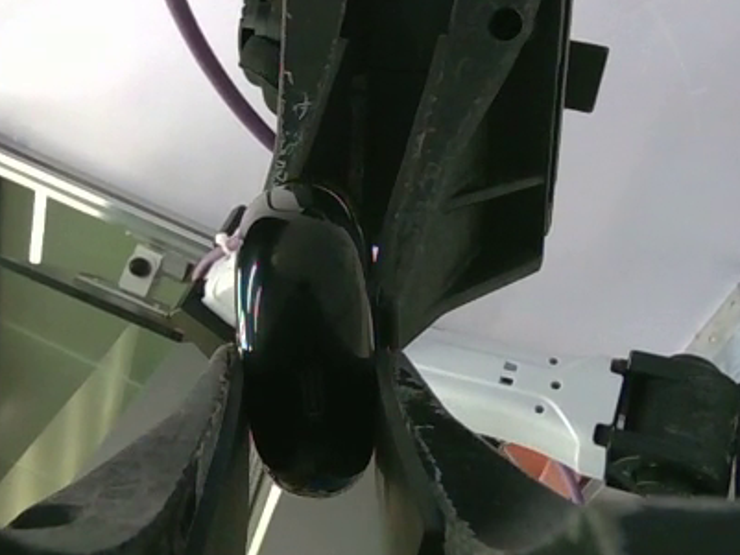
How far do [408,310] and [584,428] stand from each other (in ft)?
1.145

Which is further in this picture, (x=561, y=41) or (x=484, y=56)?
(x=561, y=41)

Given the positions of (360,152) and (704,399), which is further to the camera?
(704,399)

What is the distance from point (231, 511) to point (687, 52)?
672mm

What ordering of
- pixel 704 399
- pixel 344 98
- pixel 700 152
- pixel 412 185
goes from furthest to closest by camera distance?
pixel 700 152, pixel 704 399, pixel 344 98, pixel 412 185

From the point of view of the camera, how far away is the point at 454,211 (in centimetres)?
18.4

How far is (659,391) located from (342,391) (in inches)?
15.64

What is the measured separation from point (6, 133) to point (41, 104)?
7.5cm

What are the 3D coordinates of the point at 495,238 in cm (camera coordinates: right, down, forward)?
(3.3, -1.0, 21.6)

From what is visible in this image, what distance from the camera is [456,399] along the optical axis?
50.1 centimetres

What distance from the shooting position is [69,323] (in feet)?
11.311

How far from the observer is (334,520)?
2.615m

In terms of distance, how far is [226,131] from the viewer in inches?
32.69

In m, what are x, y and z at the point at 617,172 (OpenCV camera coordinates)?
(0.226, -0.097, 0.749)

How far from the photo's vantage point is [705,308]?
2.646 ft

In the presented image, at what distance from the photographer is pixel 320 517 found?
2615mm

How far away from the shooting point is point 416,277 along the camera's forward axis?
161 millimetres

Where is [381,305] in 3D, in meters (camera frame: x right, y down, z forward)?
(0.002, 0.005, 0.153)

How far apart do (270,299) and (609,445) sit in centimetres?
39.1

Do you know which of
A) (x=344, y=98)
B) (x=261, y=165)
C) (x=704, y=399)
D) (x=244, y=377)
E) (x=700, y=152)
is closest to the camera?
(x=244, y=377)

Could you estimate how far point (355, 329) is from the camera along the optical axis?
0.412 ft

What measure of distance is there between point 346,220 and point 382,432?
3.8cm
